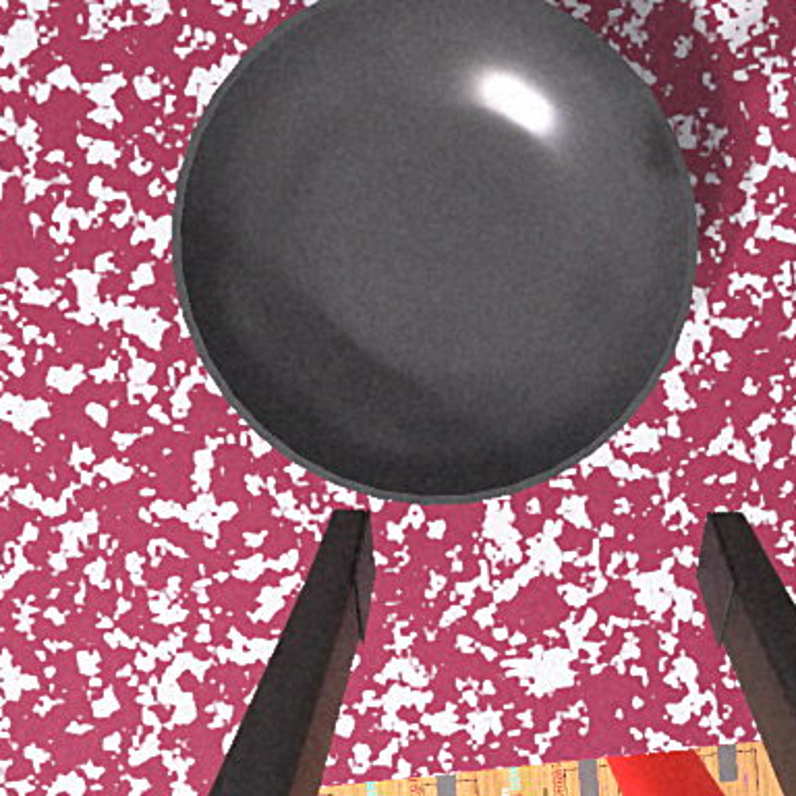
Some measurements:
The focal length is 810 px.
To face the spot at [579, 61] head-on, the hand should translate 1.9 cm to the right and 6.5 cm up.
The z-distance from the camera to the spot at [774, 322] is 30.6 cm.
Expressed in the hand's own frame, the displacement to the bowl at [434, 243] is 3.0 cm to the left, 0.5 cm up and 15.5 cm forward.
To line the gripper up with the spot at [367, 21] in its own frame, it must move 7.7 cm up.
